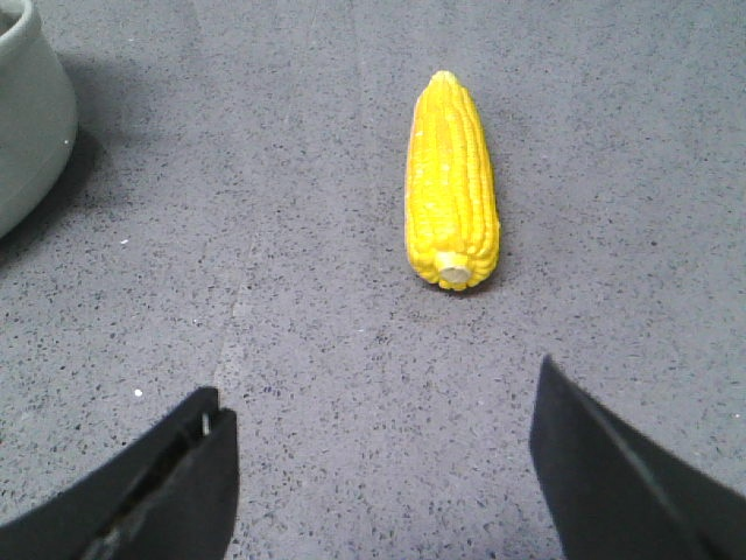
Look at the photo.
(1) How wide does the hand have to open to take the corn?
Solution: 4.8 centimeters
(2) camera to the corn distance pls
Solution: 30.0 centimeters
